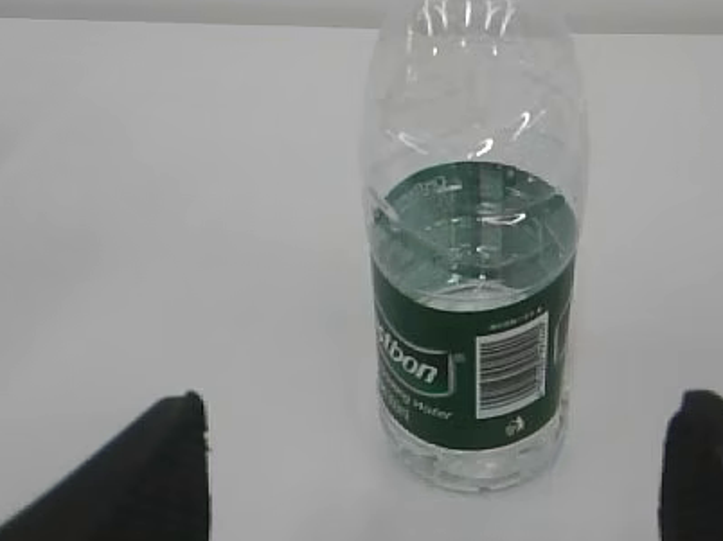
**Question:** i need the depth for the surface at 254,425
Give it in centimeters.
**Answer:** Somewhere near 28cm.

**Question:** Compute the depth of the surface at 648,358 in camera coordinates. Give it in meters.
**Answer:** It's roughly 0.29m from the lens.

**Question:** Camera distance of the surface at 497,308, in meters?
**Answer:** Roughly 0.20m from the viewpoint.

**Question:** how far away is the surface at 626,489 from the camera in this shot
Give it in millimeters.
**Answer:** About 250mm.

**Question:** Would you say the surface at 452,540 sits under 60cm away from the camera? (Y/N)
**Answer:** Y

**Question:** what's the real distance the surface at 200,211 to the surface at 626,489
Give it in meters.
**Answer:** That's roughly 0.21m.

